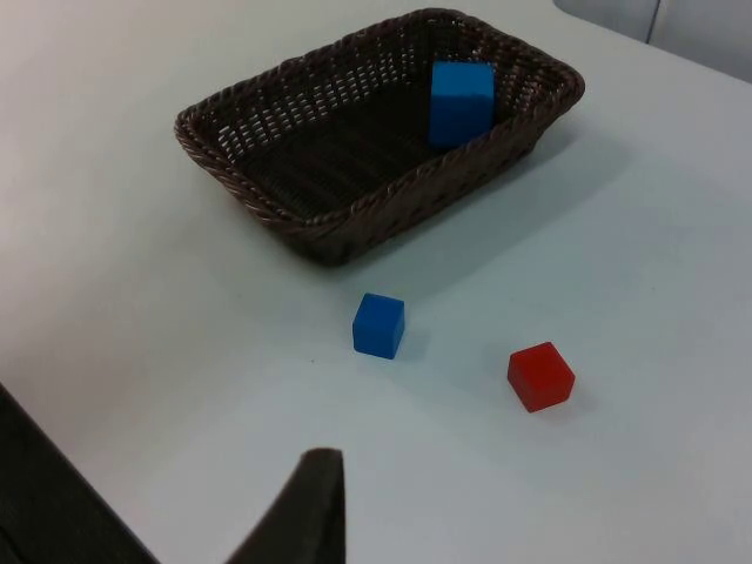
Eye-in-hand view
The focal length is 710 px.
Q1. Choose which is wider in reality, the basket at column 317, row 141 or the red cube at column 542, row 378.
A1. basket

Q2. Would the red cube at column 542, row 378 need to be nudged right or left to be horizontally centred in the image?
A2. left

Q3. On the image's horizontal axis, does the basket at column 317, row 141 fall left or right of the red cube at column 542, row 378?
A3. left

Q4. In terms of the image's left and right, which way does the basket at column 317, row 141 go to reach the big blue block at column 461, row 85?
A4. right

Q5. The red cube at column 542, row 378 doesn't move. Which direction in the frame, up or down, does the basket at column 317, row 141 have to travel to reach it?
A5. down

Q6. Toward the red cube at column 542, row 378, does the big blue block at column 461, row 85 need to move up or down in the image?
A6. down

